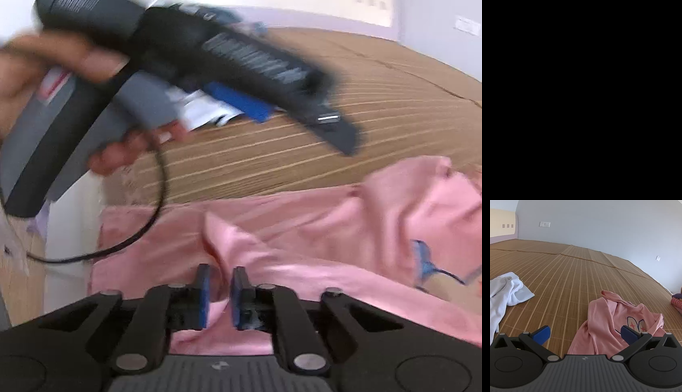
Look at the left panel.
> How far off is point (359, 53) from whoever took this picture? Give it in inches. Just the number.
40.0
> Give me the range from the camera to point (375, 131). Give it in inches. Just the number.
16.1
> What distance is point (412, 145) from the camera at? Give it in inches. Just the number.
15.1
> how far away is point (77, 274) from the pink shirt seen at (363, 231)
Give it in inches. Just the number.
9.1
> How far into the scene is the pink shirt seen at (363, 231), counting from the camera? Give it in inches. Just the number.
9.2
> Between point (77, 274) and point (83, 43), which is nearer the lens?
point (83, 43)
